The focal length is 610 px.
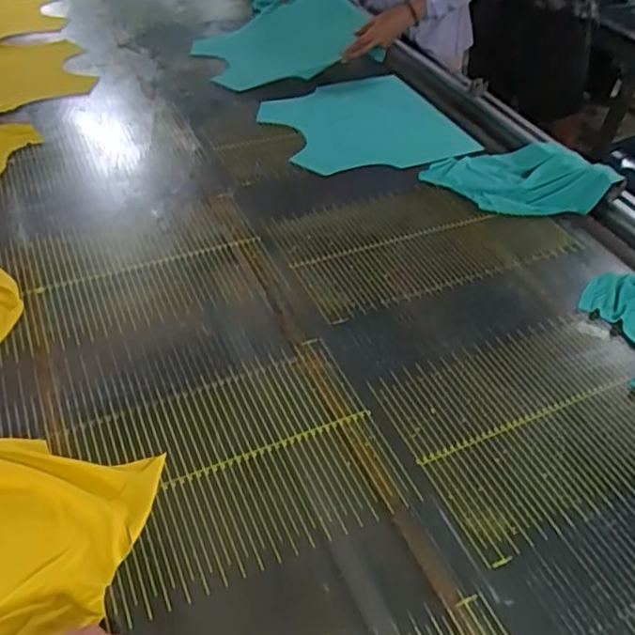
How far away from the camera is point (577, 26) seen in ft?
5.795

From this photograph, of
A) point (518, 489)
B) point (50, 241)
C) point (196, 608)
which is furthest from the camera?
point (50, 241)

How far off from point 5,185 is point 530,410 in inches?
41.59

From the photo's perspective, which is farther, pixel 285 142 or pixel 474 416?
pixel 285 142

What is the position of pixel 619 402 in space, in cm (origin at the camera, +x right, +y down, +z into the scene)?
(41.3, 11.6, 82.9)

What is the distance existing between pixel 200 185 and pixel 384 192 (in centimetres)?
36.3

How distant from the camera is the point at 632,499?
2.375 feet

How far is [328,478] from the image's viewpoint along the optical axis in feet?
2.372

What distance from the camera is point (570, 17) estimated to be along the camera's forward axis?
172.4cm

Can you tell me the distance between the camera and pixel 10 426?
767mm

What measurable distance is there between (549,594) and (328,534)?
0.791ft

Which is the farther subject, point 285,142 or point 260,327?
point 285,142

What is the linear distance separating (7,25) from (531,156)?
1843 mm

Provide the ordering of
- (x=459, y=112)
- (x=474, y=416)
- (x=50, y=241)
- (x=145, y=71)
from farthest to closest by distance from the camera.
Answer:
(x=145, y=71)
(x=459, y=112)
(x=50, y=241)
(x=474, y=416)

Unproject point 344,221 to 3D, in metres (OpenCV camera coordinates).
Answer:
(0.050, -0.180, 1.131)

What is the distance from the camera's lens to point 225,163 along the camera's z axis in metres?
1.210

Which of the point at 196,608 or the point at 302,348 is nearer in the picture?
the point at 196,608

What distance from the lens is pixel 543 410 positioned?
811 millimetres

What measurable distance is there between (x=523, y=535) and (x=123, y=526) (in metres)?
0.446

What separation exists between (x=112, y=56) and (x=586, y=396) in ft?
4.819

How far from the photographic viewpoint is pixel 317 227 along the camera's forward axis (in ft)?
3.650

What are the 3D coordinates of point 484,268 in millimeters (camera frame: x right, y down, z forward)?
(279, -83, 1014)

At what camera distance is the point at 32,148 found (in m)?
1.256
